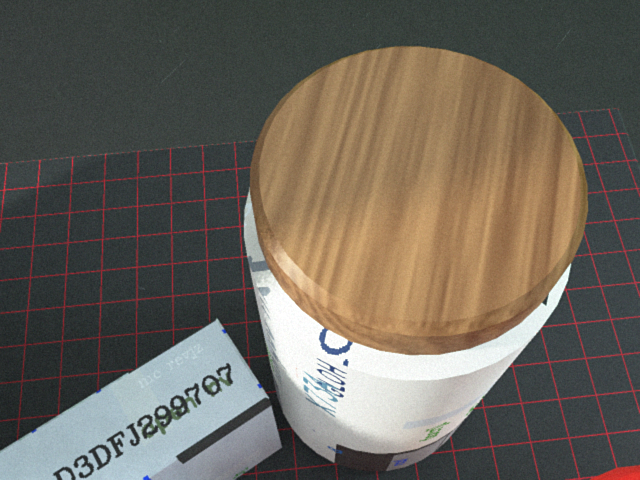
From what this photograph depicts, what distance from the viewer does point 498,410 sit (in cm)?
25.7

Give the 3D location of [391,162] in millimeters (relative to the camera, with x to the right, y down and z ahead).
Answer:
(14, -15, 137)

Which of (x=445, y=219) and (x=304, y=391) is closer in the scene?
(x=445, y=219)

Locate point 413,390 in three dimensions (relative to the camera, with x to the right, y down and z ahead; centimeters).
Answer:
(1.9, 3.1, 14.6)

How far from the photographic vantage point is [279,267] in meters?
0.13

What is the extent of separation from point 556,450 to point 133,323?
0.16 metres

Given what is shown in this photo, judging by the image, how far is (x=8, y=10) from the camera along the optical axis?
121.8cm

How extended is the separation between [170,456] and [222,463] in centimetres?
3.8

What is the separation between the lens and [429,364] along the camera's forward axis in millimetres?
137

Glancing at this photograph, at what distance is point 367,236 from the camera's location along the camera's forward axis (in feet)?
0.43

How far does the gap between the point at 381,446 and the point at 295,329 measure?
0.07m

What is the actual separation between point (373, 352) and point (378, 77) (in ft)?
0.18

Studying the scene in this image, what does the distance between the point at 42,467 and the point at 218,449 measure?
4.6 cm

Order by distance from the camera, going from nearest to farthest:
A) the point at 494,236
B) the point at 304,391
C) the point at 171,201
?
1. the point at 494,236
2. the point at 304,391
3. the point at 171,201

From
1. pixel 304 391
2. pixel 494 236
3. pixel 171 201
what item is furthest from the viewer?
pixel 171 201

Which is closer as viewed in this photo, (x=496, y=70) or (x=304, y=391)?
(x=496, y=70)

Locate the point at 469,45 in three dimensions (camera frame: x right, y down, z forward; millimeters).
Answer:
(250, -326, 1184)

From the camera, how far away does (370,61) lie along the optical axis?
0.15 m

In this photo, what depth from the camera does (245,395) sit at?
0.616 feet

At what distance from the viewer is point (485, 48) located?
1.18m

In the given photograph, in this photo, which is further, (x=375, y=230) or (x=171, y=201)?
(x=171, y=201)

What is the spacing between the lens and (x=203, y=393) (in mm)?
188
